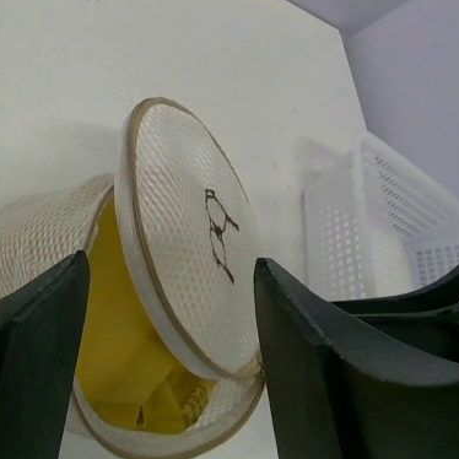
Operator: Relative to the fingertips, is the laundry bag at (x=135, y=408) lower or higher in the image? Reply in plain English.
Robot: The laundry bag at (x=135, y=408) is lower in the image.
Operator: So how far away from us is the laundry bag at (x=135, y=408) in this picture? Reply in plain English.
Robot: About 23.8 centimeters.
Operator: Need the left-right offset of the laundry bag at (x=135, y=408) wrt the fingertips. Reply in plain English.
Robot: From here, 2.1 centimeters to the left.
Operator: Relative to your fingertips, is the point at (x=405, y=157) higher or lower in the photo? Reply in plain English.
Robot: The point at (x=405, y=157) is higher in the photo.
